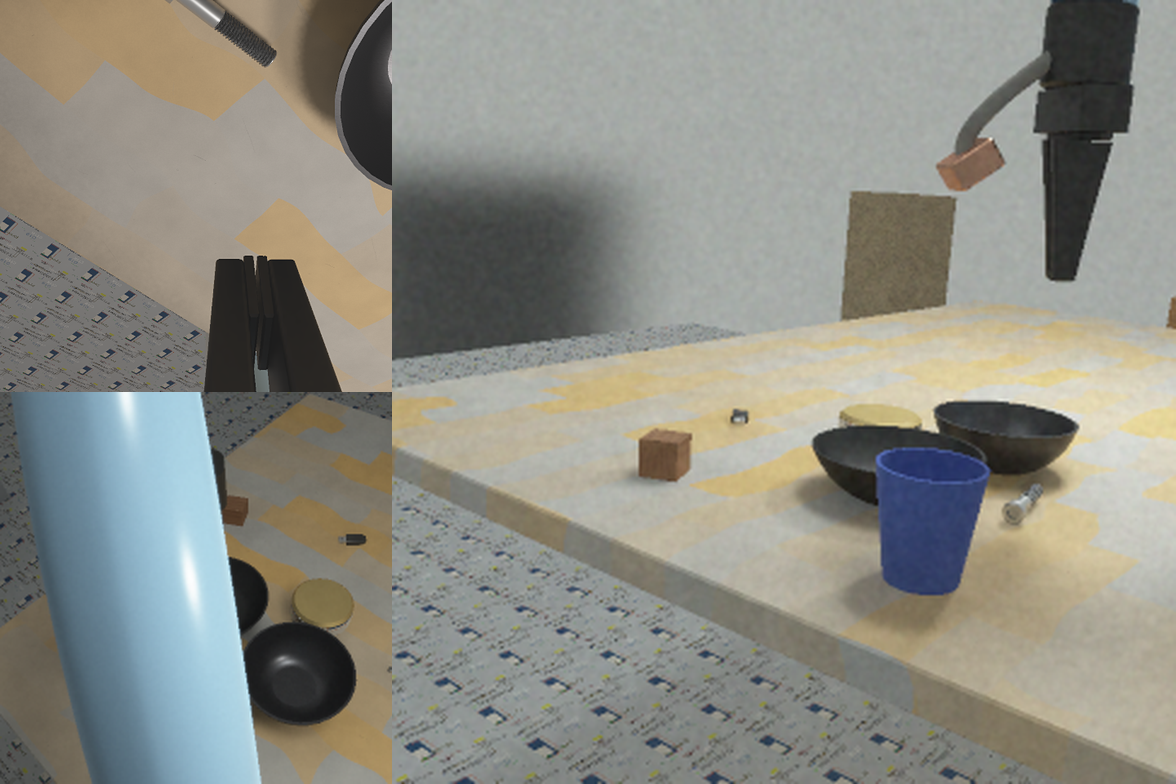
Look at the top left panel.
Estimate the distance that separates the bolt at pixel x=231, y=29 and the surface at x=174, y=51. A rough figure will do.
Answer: 4 centimetres
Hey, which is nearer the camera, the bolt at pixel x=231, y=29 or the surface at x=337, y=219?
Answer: The bolt at pixel x=231, y=29
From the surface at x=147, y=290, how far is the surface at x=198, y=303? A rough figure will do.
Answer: 5 centimetres
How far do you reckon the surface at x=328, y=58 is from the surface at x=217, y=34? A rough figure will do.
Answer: 7 centimetres
